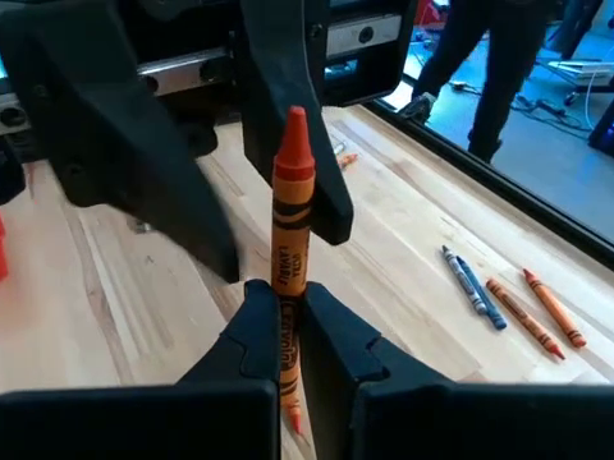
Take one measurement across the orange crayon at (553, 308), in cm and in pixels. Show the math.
Real span ~ 8.8 cm
Endpoints: (526, 270), (581, 345)
Span in the image = sqrt((581 - 526)**2 + (345 - 270)**2) = 93 px
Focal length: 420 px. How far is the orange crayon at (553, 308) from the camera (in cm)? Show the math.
Depth = focal length * real span / span in the image = 420 * 8.8 / 93 = 39.7 cm
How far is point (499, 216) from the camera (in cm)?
51.0
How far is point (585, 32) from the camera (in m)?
3.451
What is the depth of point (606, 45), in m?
3.470
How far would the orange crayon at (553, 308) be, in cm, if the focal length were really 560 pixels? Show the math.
Depth = focal length * real span / span in the image = 560 * 8.8 / 93 = 53.0 cm
